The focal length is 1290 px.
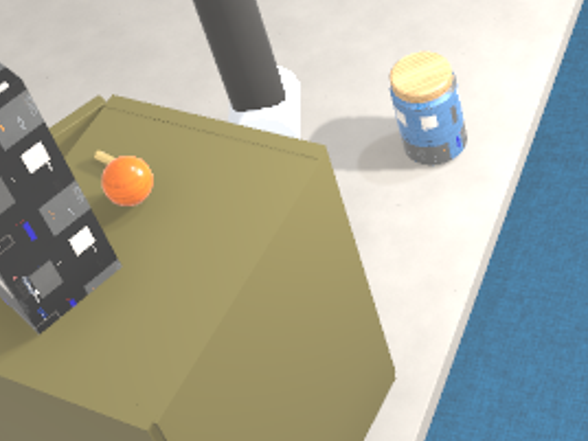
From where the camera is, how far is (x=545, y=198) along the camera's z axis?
7.945ft

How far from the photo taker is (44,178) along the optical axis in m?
0.90

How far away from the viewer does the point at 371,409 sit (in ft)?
4.04

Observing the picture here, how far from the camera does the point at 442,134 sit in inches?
54.69

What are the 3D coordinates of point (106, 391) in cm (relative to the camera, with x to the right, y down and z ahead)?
(-13.1, 12.0, 92.3)

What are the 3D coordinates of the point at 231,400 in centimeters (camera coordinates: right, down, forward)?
(-4.6, 13.5, 98.2)

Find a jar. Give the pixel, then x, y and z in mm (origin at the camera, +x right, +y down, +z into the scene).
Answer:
(428, 108), at (143, -118, 1356)

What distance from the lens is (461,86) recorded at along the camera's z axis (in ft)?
4.92

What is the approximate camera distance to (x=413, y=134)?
1.39 metres

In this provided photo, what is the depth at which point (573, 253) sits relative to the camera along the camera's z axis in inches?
91.63

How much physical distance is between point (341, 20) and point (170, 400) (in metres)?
0.82

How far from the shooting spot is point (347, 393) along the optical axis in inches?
46.17
